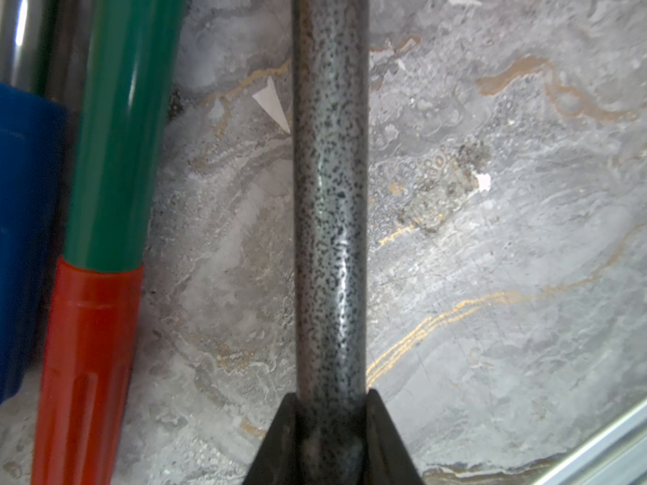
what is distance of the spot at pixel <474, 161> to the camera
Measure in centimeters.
Around 11.5 centimeters.
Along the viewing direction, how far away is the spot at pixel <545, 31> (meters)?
Around 0.109 meters.
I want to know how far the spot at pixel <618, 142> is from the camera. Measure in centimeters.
It's roughly 11.7 centimeters from the lens.
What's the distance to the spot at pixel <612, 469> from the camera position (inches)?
Somewhere near 5.7 inches.
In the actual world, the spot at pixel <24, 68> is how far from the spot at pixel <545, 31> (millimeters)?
Around 187 millimeters, point to point.
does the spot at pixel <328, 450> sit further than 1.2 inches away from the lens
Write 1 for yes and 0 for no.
1
